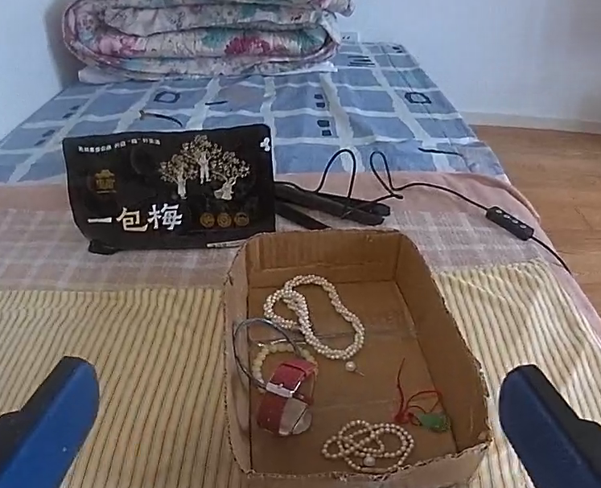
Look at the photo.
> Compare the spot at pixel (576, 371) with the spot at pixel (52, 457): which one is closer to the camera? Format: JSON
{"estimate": "spot at pixel (52, 457)"}
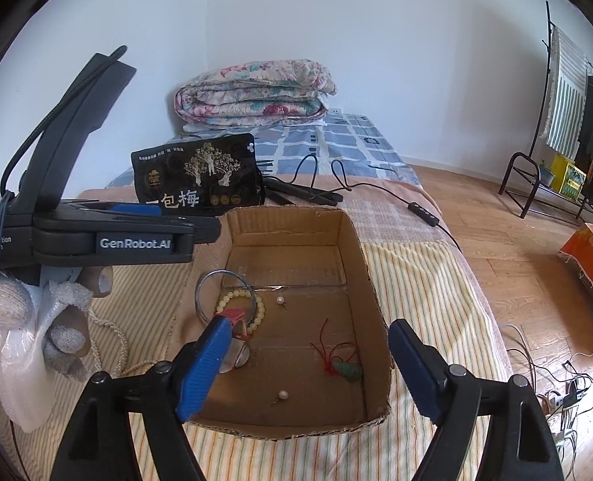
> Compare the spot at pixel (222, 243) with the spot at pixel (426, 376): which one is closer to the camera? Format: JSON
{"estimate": "spot at pixel (426, 376)"}
